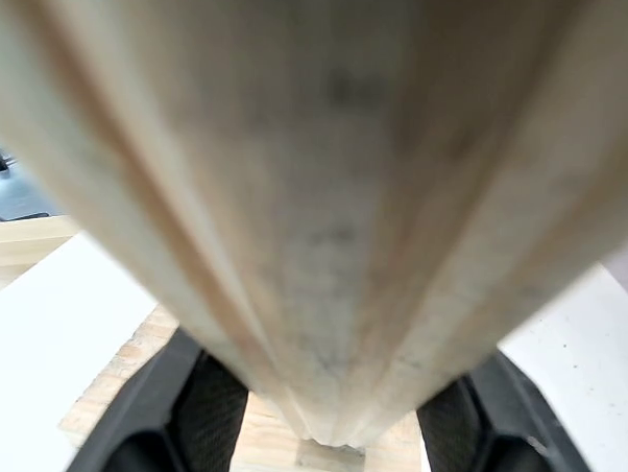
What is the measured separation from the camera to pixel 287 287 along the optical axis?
52 millimetres

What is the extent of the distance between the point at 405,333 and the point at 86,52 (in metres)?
0.061

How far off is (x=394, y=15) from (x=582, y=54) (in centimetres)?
2.1

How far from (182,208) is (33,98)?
0.020m

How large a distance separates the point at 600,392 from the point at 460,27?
0.889 ft

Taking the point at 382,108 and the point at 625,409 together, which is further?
the point at 625,409

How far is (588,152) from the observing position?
0.037 metres

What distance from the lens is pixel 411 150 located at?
40 mm

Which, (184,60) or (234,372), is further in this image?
(234,372)

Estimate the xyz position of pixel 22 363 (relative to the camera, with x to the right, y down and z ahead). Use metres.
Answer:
(-0.263, 0.115, 0.281)

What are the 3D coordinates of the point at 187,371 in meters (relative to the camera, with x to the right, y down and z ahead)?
(-0.024, 0.026, 0.059)

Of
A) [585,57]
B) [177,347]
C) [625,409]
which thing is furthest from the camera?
[625,409]

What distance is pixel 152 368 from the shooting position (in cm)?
6.0

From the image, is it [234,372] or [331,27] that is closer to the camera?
[331,27]

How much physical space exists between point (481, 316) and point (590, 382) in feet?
0.786

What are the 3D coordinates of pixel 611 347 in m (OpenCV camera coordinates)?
(0.223, 0.083, 0.223)

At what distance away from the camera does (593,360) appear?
217mm

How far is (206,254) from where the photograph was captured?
5.2cm

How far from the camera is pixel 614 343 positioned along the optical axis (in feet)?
0.743

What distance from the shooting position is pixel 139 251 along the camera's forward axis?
4.9cm

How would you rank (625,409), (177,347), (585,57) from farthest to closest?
(625,409)
(177,347)
(585,57)

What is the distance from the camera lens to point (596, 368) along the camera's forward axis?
21.2cm
